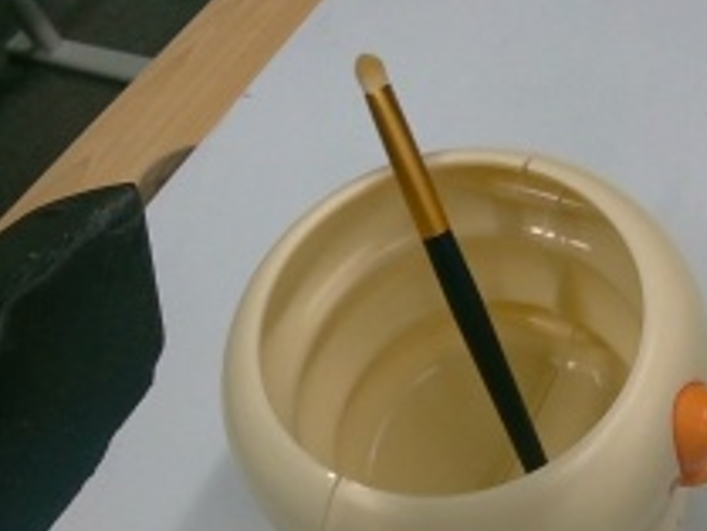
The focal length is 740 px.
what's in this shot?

A thin brush with a black and gold handle leans in a round cream pot on a pale surface, with a dark shape at the left edge.

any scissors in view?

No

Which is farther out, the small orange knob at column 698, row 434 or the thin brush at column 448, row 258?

the thin brush

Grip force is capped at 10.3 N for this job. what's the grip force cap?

10.3 N

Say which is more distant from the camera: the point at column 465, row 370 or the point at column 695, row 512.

the point at column 465, row 370

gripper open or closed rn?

Can't tell from this view

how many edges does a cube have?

12

